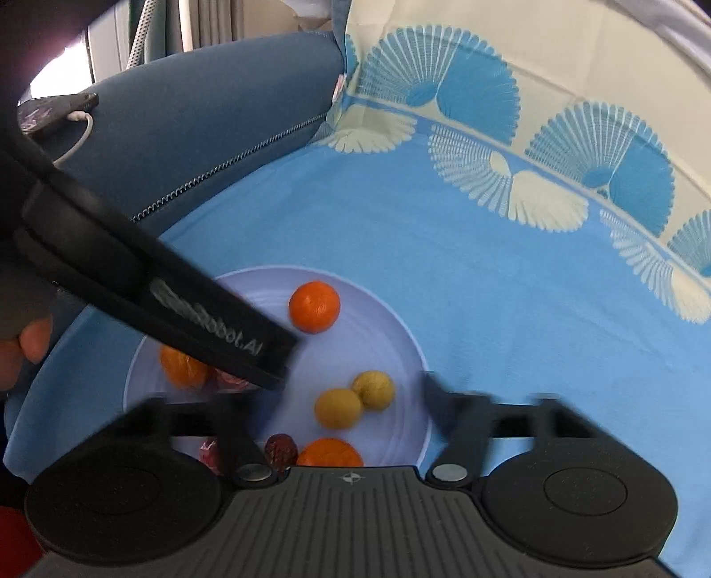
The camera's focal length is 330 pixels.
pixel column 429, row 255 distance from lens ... 31.7 cm
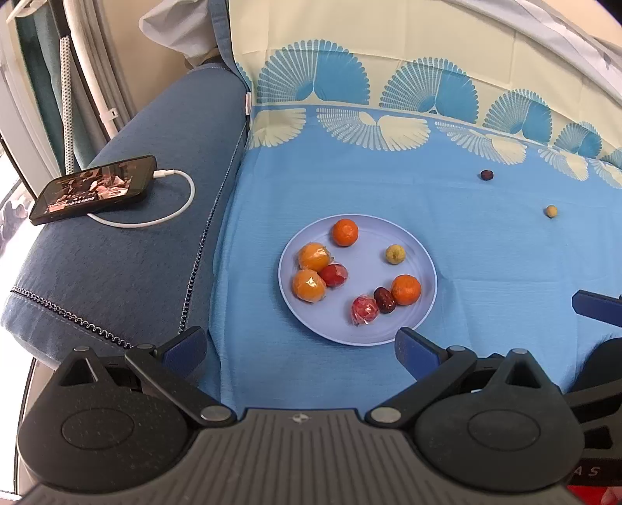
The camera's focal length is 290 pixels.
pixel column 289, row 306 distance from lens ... 32.2 cm
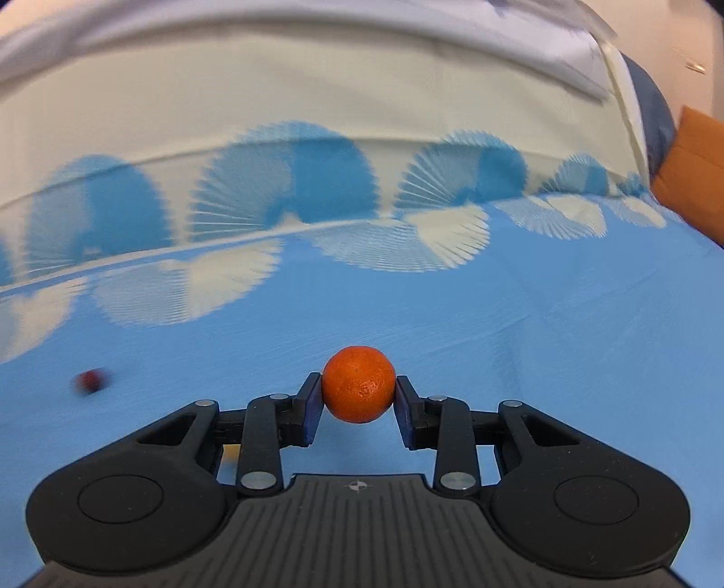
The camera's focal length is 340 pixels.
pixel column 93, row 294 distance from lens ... 35.1 cm
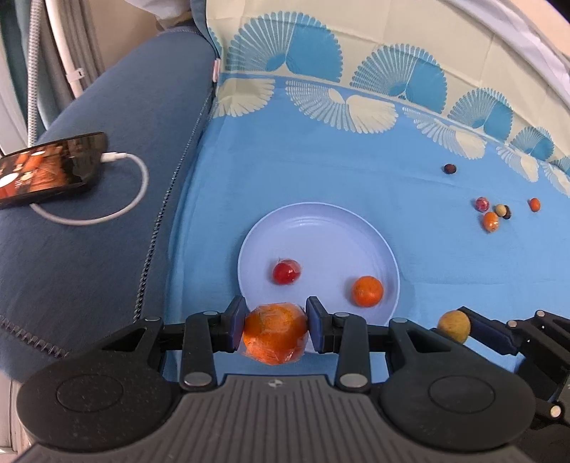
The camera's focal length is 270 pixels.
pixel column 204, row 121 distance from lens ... 46.1 cm
